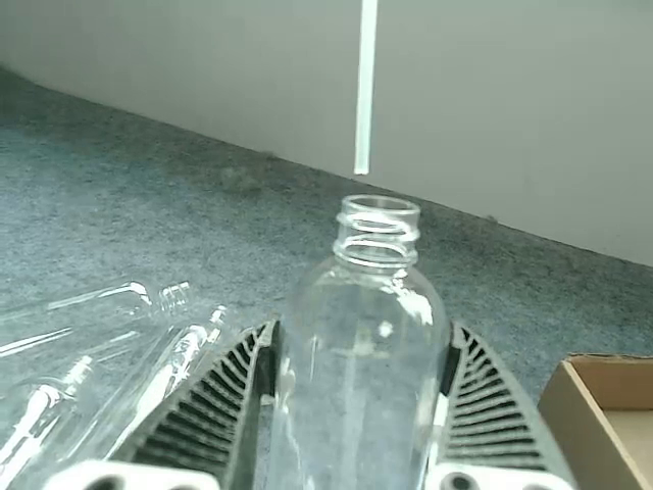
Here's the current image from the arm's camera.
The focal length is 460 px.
farthest of the surface at (342,310) and the surface at (118,154)	The surface at (118,154)
Distance (the surface at (118,154), the surface at (516,440))	48 centimeters
which nearer the surface at (412,357) or the surface at (594,151)	The surface at (412,357)
the surface at (516,440) z distance from camera	8 centimeters
the surface at (430,376) observed depth	11 centimeters
direct distance the surface at (342,310)–the surface at (594,151)	38 centimeters
